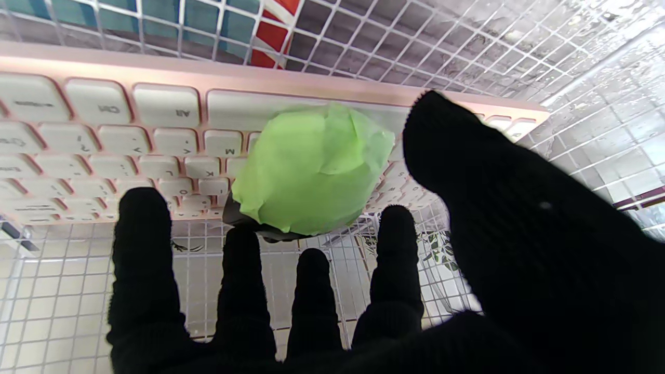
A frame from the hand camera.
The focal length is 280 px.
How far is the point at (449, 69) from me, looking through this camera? 6.7 in
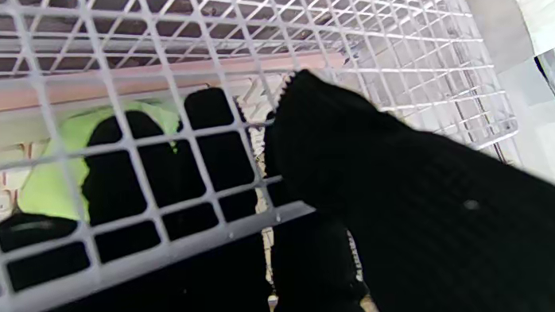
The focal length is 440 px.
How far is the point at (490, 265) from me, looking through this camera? 1.9 in
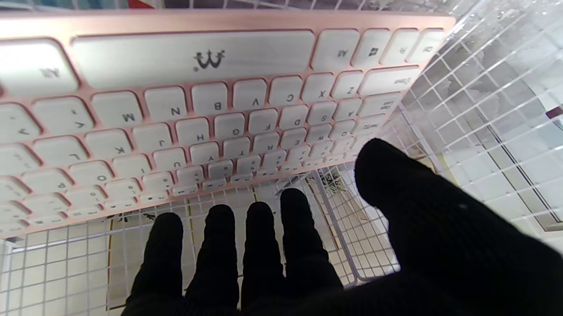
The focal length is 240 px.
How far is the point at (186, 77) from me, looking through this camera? 3.4 in
